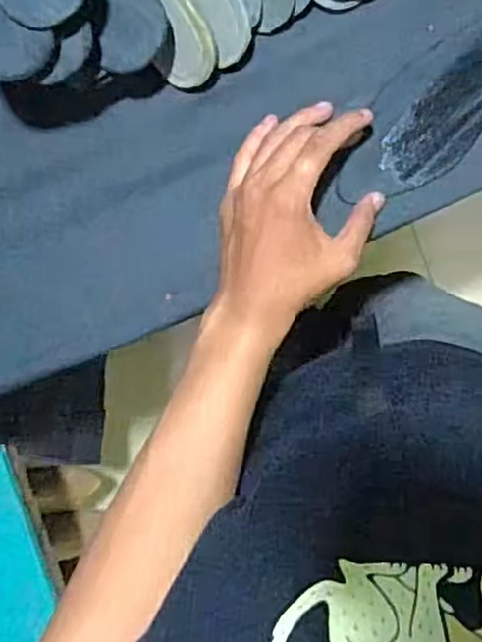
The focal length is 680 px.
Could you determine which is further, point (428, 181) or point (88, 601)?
point (428, 181)

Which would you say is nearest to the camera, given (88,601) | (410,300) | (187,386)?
(88,601)

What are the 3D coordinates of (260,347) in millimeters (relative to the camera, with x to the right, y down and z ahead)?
(14, 16, 448)

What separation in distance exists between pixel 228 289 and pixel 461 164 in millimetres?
195

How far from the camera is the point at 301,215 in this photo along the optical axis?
432mm

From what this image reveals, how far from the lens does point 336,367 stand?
21.17 inches

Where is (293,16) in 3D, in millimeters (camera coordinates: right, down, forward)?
(37, -215, 464)

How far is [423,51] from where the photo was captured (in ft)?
1.56

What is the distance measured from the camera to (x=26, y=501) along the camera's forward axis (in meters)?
0.87

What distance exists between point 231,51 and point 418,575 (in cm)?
35.0

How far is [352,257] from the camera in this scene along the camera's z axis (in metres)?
0.46

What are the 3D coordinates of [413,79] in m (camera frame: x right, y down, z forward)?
(0.126, -0.176, 0.476)

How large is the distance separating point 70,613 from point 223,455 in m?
0.12

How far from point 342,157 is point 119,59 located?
0.549 ft

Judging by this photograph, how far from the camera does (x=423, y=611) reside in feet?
0.91

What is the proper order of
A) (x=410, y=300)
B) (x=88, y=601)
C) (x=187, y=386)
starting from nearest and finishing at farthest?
(x=88, y=601), (x=187, y=386), (x=410, y=300)

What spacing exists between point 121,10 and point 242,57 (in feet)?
0.29

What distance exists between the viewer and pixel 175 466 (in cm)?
42.0

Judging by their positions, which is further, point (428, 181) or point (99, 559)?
point (428, 181)

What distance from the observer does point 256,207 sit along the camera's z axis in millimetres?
445

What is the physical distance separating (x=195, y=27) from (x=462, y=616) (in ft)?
1.25

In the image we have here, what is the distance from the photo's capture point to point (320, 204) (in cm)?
49.0
